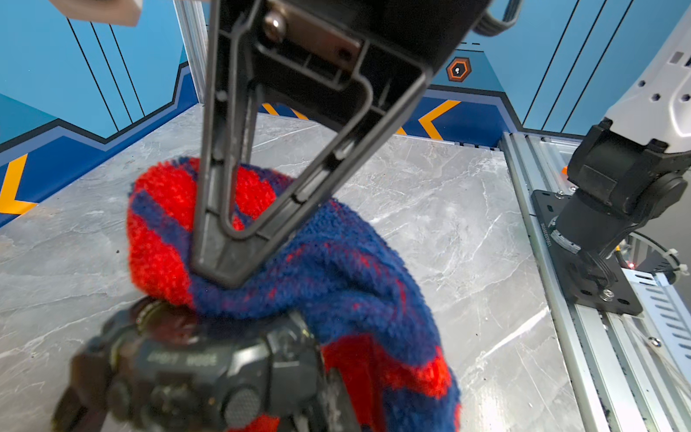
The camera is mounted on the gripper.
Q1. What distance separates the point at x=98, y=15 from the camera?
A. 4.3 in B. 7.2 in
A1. A

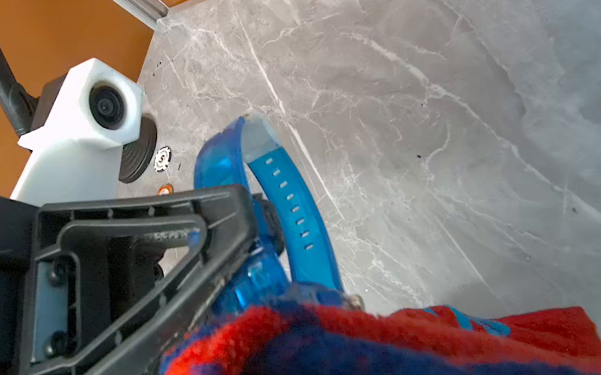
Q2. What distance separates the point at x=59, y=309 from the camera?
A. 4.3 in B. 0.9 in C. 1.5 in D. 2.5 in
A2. A

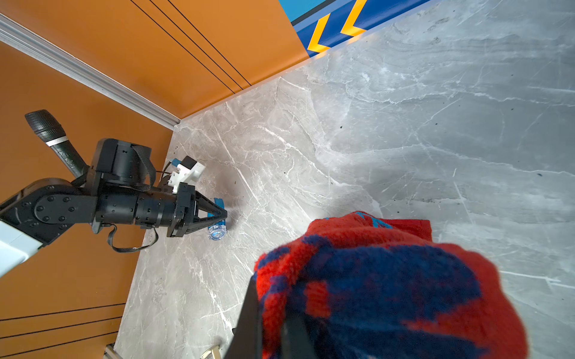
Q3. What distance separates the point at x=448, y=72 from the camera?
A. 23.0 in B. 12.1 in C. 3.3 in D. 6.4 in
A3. B

